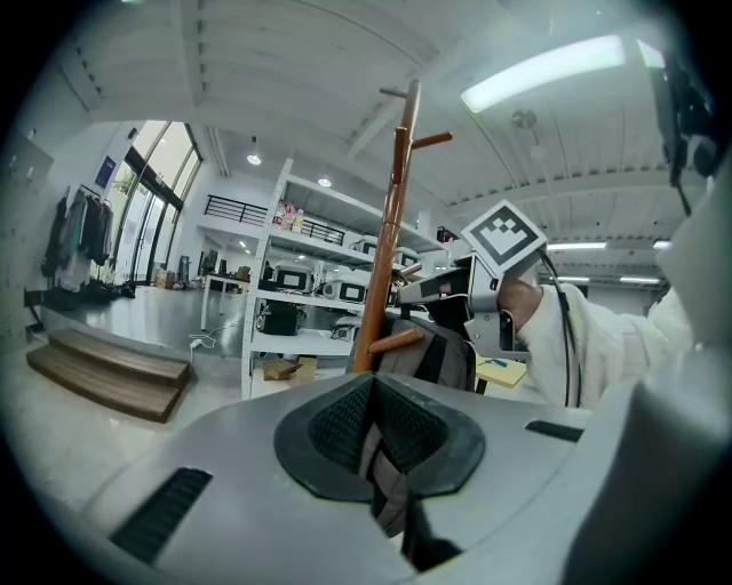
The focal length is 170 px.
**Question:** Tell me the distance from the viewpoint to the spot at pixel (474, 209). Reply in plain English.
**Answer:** The spot at pixel (474, 209) lies at roughly 2.35 m from the camera.

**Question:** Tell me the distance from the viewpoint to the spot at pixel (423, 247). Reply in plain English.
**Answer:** The spot at pixel (423, 247) lies at roughly 2.15 m from the camera.

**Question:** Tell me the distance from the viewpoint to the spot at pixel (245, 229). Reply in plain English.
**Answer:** The spot at pixel (245, 229) lies at roughly 5.60 m from the camera.

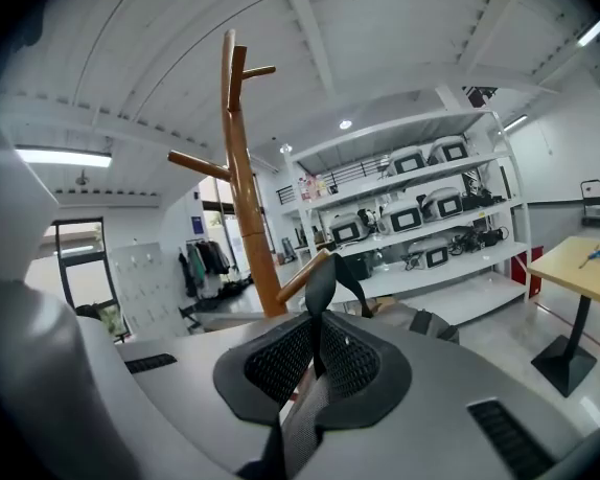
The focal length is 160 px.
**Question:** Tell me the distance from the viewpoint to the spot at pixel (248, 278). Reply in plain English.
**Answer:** The spot at pixel (248, 278) lies at roughly 4.66 m from the camera.

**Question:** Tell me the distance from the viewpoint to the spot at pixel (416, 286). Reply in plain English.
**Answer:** The spot at pixel (416, 286) lies at roughly 0.97 m from the camera.

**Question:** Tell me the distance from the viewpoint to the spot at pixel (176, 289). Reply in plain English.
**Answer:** The spot at pixel (176, 289) lies at roughly 2.85 m from the camera.

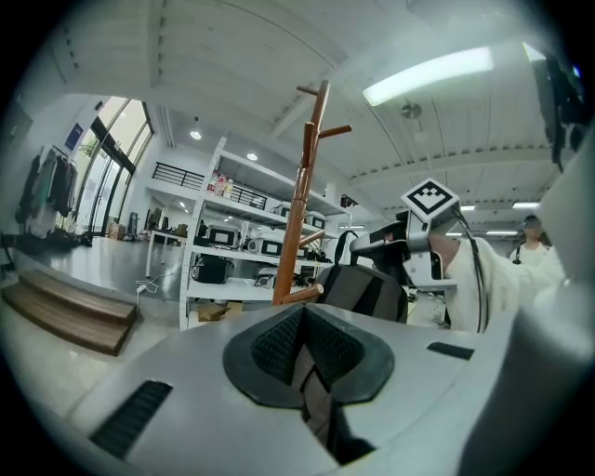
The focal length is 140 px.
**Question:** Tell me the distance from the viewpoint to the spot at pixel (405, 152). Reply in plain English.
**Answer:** The spot at pixel (405, 152) lies at roughly 1.74 m from the camera.

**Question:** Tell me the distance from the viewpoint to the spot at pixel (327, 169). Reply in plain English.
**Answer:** The spot at pixel (327, 169) lies at roughly 2.58 m from the camera.

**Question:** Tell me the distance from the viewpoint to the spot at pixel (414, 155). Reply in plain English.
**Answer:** The spot at pixel (414, 155) lies at roughly 1.72 m from the camera.

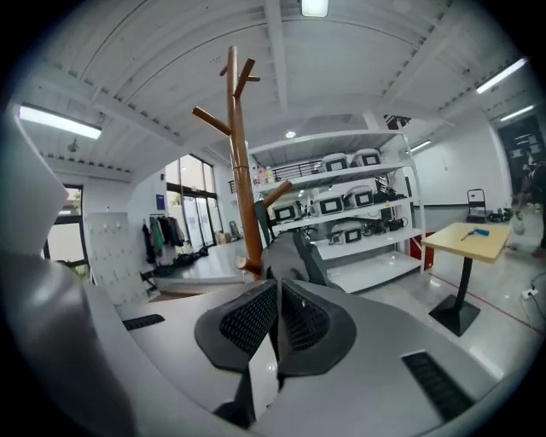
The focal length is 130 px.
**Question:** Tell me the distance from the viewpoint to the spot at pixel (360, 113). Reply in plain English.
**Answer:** The spot at pixel (360, 113) lies at roughly 1.68 m from the camera.

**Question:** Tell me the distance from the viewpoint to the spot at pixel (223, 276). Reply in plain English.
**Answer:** The spot at pixel (223, 276) lies at roughly 2.10 m from the camera.

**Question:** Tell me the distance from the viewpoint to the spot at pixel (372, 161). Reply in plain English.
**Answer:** The spot at pixel (372, 161) lies at roughly 1.21 m from the camera.

